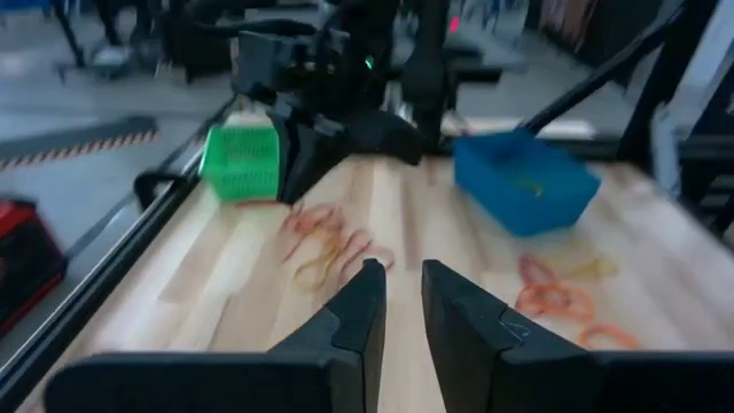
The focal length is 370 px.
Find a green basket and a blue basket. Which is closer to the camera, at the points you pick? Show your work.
Green basket: pixel (235, 172), depth: about 50.7 cm
Blue basket: pixel (523, 194), depth: about 44.0 cm
Depths: 44.0 < 50.7
Answer: blue basket
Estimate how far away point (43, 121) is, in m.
2.82
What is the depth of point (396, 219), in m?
0.51
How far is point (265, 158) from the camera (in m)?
0.64
